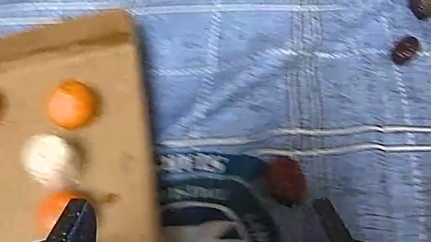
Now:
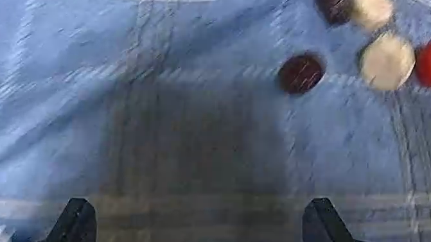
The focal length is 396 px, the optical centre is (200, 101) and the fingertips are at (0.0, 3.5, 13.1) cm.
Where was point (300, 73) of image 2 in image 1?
[403, 50]
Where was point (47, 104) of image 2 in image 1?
[241, 76]
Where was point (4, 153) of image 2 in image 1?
[214, 108]
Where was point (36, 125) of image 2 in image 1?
[236, 90]
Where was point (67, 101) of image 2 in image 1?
[255, 74]
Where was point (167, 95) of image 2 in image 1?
[322, 67]
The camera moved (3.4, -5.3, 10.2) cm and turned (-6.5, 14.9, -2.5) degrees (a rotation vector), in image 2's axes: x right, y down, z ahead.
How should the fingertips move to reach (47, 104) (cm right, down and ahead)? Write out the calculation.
Match in image 1: (241, 76)
Lens distortion: too large to triangulate
Depth by eye ~ 18.0 cm
Right of the camera ~ -7.3 cm
Down from the camera ~ 0.1 cm
From the fingertips = (right, down, depth) - fingertips = (-7.3, 0.1, 18.0) - (0.0, 3.5, 13.1) = (-7.3, -3.4, 4.9) cm
Between the fingers? no
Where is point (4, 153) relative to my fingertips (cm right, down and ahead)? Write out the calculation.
Match in image 1: (214, 108)
Lens distortion: too large to triangulate
Depth by eye ~ 17.1 cm
Right of the camera ~ -9.3 cm
Down from the camera ~ 2.5 cm
From the fingertips = (right, down, depth) - fingertips = (-9.3, 2.5, 17.1) - (0.0, 3.5, 13.1) = (-9.3, -1.0, 4.0) cm
Between the fingers? no
